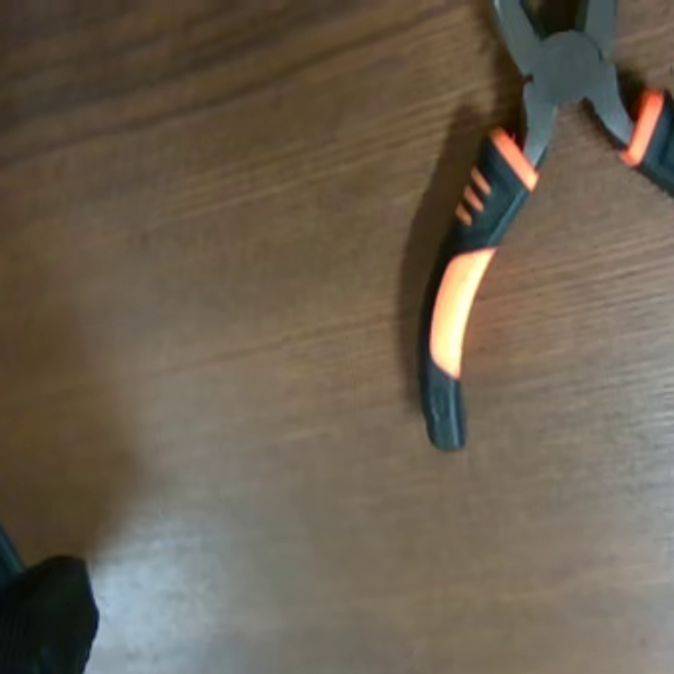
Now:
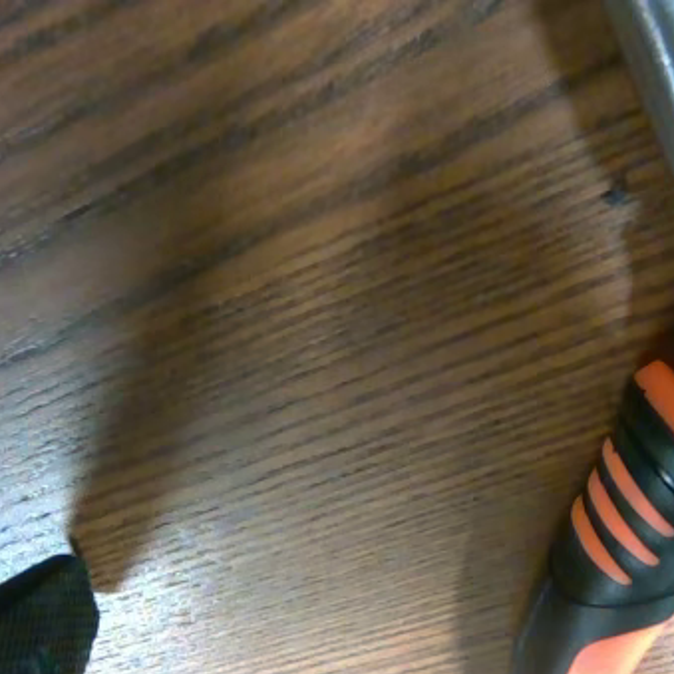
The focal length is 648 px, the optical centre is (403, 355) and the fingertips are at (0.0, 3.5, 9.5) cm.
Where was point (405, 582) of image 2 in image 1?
[375, 263]
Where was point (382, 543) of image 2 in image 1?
[364, 235]
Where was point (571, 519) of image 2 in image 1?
[455, 213]
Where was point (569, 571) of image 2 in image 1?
[453, 240]
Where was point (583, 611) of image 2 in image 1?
[454, 245]
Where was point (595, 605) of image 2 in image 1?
[460, 239]
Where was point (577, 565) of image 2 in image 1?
[456, 232]
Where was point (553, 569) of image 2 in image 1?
[447, 242]
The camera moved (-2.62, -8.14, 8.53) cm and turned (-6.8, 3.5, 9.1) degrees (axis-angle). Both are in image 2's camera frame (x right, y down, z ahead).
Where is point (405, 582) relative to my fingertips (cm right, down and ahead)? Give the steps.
Same point in image 1: (375, 263)
Lens distortion: small
Corrected for the turn = (375, 263) rotated by (6.8, -3.5, -9.1) degrees = (313, 191)
Parallax in y = 191 - 582 = -391 px
Pixels from centre = 191 - 355 = -164 px
Depth = (focal length * move down - pixels from centre * move ahead) / parallax = (648 * (-8.14) - (-164) * 8.53) / (-391) = (-5274.72 - (-1398.92)) / (-391) = -3875.8 / (-391) = 9.9 cm
Right of the camera = (x - centre x) * depth / focal length = (405 - 403) * 9.9 / 648 = 0.0 cm
Down from the camera = (y - centre y) * depth / focal length = (582 - 355) * 9.9 / 648 = 3.5 cm
From the fingertips = (right, down, depth) - fingertips = (0.0, 3.5, 9.9) - (0.0, 3.5, 9.5) = (0.0, 0.0, 0.4) cm
If I closed now, would that point be between the fingertips? yes
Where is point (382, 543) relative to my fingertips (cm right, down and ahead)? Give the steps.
Same point in image 1: (364, 235)
Lens distortion: small
Corrected for the turn = (364, 235) rotated by (6.8, -3.5, -9.1) degrees = (297, 164)
Parallax in y = 164 - 543 = -379 px
Pixels from centre = 164 - 355 = -191 px
Depth = (focal length * move down - pixels from centre * move ahead) / parallax = (648 * (-8.14) - (-191) * 8.53) / (-379) = (-5274.72 - (-1629.23)) / (-379) = -3645.49 / (-379) = 9.6 cm
Right of the camera = (x - centre x) * depth / focal length = (382 - 403) * 9.6 / 648 = -0.3 cm
Down from the camera = (y - centre y) * depth / focal length = (543 - 355) * 9.6 / 648 = 2.8 cm
From the fingertips = (right, down, depth) - fingertips = (-0.3, 2.8, 9.6) - (0.0, 3.5, 9.5) = (-0.3, -0.7, 0.1) cm
If I closed now, would that point be between the fingertips? yes
